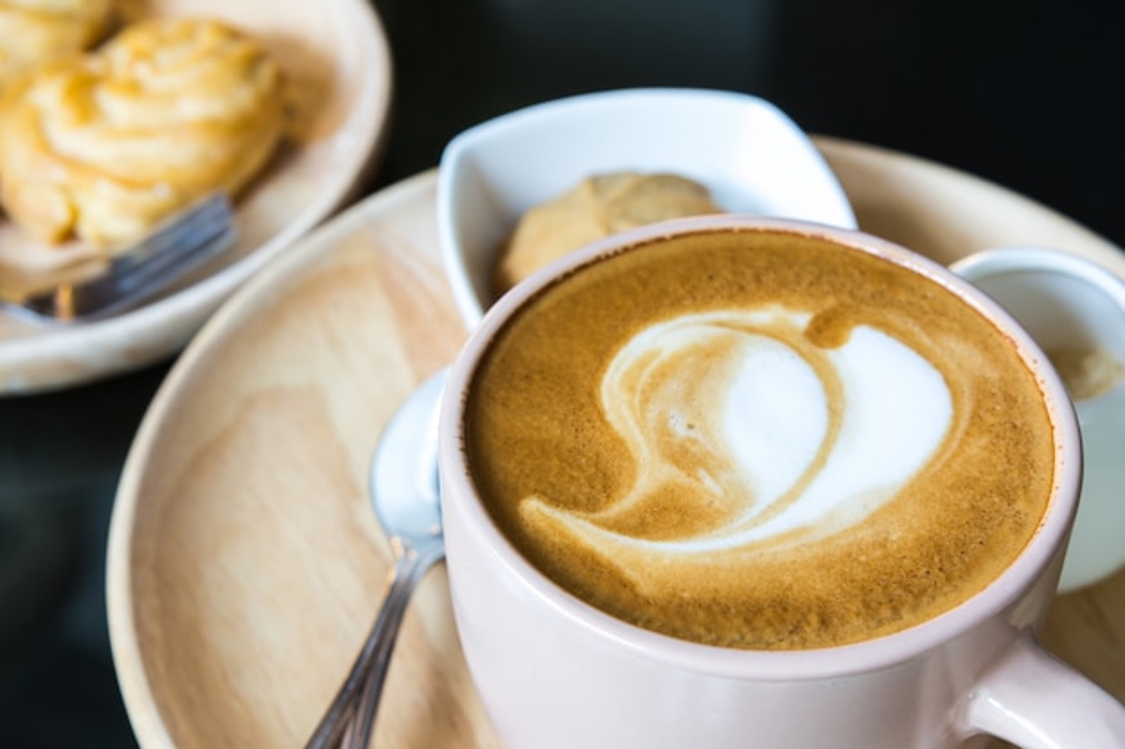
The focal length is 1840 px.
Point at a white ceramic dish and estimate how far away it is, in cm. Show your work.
Pixel: (620, 142)
Endpoints: (437, 193), (811, 142)
Apparent span = sqrt((811 - 437)**2 + (193 - 142)**2) = 377 px
Physical span ~ 7.7 cm
Depth = focal length * physical span / apparent span = 1840 * 7.7 / 377 = 37.6 cm
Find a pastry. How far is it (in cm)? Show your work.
Pixel: (595, 218)
Endpoints: (502, 252), (696, 182)
Apparent span = sqrt((696 - 502)**2 + (252 - 182)**2) = 206 px
Physical span ~ 4.0 cm
Depth = focal length * physical span / apparent span = 1840 * 4.0 / 206 = 35.7 cm
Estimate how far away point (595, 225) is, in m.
0.35
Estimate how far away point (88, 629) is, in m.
0.33
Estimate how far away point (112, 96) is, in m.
0.41
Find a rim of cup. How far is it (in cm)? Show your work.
Pixel: (813, 656)
Endpoints: (446, 430), (1071, 521)
Apparent span = sqrt((1071 - 446)**2 + (521 - 430)**2) = 632 px
Physical span ~ 8.4 cm
Depth = focal length * physical span / apparent span = 1840 * 8.4 / 632 = 24.5 cm
